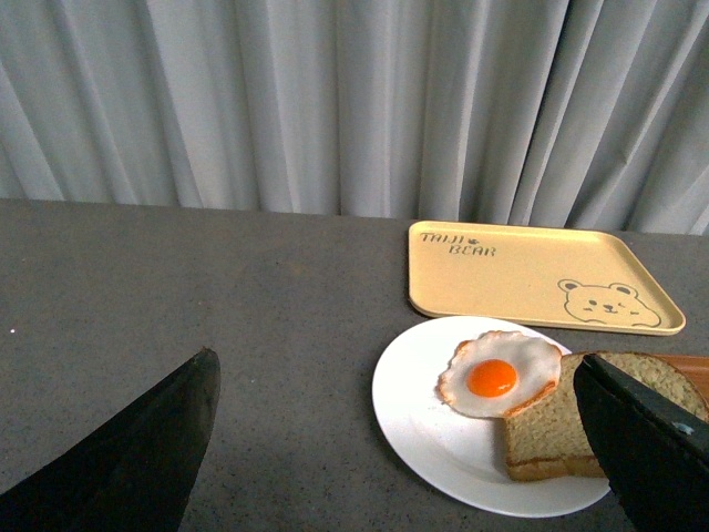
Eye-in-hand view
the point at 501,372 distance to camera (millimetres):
363
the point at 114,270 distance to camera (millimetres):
583
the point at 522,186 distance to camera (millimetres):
668
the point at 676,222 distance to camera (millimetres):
682
